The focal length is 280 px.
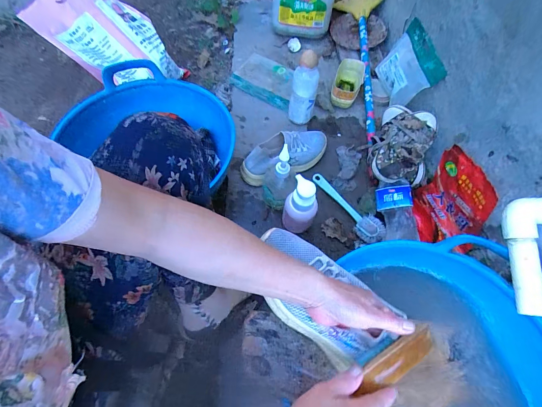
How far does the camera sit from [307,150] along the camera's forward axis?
0.689 meters

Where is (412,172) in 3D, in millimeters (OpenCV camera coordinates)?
(331, -73, 656)

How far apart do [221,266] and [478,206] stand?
548 millimetres

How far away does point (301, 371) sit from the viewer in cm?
34.4

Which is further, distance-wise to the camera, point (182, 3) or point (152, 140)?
point (182, 3)

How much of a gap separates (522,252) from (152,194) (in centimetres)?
39.5

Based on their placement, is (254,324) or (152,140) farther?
(254,324)

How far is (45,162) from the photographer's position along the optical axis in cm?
18.0

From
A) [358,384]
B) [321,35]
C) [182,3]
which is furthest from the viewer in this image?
[182,3]

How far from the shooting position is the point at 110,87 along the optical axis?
2.227 ft

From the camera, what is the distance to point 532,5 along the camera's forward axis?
49.3cm

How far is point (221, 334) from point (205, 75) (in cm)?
79.0

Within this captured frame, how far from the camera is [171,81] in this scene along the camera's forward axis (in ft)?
2.274

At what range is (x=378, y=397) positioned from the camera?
0.978 ft

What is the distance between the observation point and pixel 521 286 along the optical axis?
0.305 metres

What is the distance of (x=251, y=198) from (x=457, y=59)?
594 millimetres

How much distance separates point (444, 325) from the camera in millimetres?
472

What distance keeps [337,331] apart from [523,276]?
0.208 metres

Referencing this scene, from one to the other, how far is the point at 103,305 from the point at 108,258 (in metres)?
0.058

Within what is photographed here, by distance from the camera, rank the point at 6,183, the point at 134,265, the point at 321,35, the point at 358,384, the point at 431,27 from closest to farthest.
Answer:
the point at 6,183
the point at 358,384
the point at 134,265
the point at 431,27
the point at 321,35

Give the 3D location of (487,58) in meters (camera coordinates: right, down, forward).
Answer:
(0.447, -0.300, 0.581)

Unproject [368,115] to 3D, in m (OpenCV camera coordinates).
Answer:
(0.270, -0.243, 0.774)

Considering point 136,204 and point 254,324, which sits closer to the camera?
point 136,204
